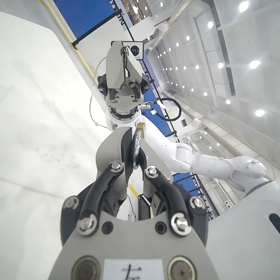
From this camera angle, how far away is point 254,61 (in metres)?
3.514

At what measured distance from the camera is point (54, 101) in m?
0.357

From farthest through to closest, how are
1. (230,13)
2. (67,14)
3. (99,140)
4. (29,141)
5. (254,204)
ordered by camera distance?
(230,13)
(67,14)
(99,140)
(254,204)
(29,141)

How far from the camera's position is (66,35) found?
2.458 metres

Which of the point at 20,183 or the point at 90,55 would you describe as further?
the point at 90,55

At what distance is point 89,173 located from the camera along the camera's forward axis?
37.7cm

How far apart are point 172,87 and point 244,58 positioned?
13.648 feet

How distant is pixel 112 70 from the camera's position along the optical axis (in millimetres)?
178

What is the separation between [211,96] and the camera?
5.846 m

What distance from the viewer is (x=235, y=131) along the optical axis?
5288mm

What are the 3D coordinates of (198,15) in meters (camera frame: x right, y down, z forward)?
(2.110, -4.522, 4.292)

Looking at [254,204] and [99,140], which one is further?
[99,140]

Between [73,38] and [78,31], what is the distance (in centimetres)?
18.6

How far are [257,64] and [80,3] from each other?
15.579 feet

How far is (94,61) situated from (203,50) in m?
4.568

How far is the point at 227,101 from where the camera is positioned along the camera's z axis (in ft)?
16.792

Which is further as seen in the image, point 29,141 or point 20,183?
point 29,141

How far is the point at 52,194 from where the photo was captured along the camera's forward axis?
0.242 metres

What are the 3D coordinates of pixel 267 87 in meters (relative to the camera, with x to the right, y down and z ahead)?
(3.768, -1.551, 3.523)

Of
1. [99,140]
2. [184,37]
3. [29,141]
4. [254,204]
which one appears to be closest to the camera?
[29,141]

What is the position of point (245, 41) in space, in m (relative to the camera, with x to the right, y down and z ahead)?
(3.079, -2.874, 3.415)

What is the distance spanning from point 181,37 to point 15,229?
24.533 ft

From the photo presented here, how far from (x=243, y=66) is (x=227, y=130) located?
8.789 feet
